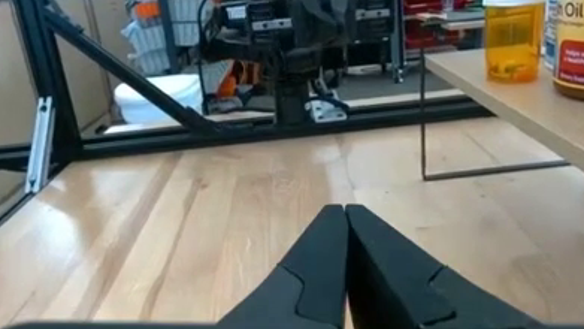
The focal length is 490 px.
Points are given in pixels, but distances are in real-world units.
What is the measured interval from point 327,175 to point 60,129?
42.3 centimetres

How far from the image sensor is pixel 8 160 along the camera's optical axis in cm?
75.7

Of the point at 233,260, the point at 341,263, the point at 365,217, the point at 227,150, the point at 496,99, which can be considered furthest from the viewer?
the point at 227,150

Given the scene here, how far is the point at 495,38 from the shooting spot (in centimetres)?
36.6

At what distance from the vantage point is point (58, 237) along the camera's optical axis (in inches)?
20.87

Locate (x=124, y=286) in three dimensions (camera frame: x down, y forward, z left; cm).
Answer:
(10.6, 42.9, 14.7)

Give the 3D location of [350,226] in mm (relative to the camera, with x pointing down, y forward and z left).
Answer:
(12, 93, -11)

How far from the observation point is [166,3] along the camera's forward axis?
100.82 inches

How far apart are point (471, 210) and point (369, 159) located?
0.178 meters

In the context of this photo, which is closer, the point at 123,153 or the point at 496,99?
the point at 496,99

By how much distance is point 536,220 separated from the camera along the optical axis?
45.4 centimetres

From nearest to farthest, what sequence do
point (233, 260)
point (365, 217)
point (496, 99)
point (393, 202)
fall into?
point (365, 217), point (496, 99), point (233, 260), point (393, 202)

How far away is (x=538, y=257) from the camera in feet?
1.324

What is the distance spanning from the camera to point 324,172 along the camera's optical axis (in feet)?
2.028

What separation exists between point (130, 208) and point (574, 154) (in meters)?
0.478

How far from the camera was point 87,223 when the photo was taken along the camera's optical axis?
0.554m

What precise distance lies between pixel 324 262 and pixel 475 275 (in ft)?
1.155

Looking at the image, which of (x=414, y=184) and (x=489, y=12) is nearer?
(x=489, y=12)

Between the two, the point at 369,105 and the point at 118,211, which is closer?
the point at 118,211

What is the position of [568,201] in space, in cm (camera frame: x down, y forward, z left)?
(3.6, 48.3, -27.7)

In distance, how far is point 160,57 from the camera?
8.720ft

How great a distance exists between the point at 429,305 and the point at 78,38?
73.8cm

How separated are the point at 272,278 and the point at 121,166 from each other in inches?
27.32
